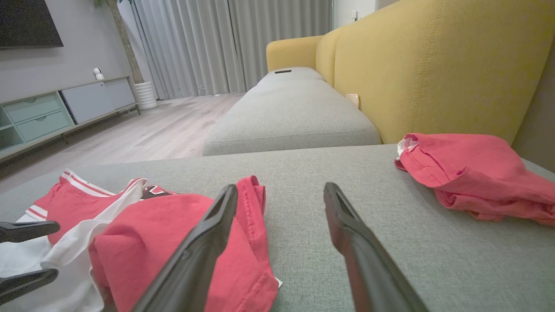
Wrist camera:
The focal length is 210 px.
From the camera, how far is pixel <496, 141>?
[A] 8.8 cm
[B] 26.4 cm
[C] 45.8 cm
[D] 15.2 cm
B

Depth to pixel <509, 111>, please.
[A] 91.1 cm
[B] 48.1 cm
B

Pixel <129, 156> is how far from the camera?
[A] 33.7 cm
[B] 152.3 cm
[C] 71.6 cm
B

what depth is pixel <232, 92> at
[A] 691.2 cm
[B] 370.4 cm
B

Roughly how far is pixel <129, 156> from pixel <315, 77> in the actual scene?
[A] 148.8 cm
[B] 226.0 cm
A

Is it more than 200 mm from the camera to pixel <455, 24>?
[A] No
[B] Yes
B

